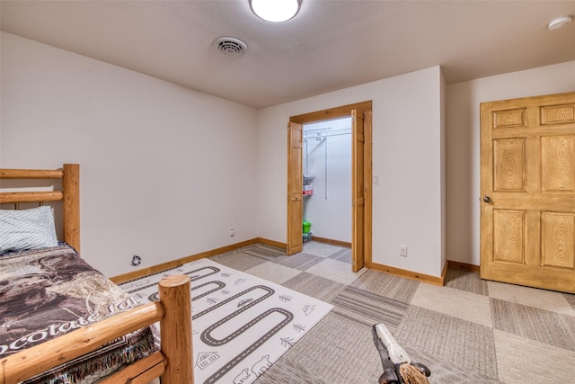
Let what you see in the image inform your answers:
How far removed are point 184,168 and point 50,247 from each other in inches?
65.5

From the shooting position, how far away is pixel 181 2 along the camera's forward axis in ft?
5.66

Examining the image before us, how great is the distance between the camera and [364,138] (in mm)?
3322

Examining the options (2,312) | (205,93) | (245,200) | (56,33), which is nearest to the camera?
(2,312)

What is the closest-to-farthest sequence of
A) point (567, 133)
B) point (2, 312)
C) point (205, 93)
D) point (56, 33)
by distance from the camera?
point (2, 312)
point (56, 33)
point (567, 133)
point (205, 93)

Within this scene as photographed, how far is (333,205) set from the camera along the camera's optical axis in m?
4.64

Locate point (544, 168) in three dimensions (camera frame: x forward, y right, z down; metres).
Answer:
(2.61, 2.73, -0.25)

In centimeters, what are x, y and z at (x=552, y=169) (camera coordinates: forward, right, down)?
(258, 279, -24)

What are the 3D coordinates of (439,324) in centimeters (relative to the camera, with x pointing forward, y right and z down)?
(203, 126, 109)

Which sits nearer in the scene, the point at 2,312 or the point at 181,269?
the point at 2,312

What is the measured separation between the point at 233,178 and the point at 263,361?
2.89 m

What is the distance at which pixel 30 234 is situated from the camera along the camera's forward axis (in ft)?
6.42

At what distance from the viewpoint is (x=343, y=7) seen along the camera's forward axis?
177 cm

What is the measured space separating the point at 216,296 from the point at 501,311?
8.68ft

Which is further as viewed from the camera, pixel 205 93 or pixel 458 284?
pixel 205 93

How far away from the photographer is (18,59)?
2.16 meters

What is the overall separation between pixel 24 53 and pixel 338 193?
4.26 metres

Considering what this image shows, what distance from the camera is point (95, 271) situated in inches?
62.0

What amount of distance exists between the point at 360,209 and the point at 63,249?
3.10 metres

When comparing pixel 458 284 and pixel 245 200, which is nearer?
pixel 458 284

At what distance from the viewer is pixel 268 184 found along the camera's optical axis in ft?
14.4

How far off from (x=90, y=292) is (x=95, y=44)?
2295 mm

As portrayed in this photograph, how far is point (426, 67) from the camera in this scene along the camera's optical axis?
2.76 m
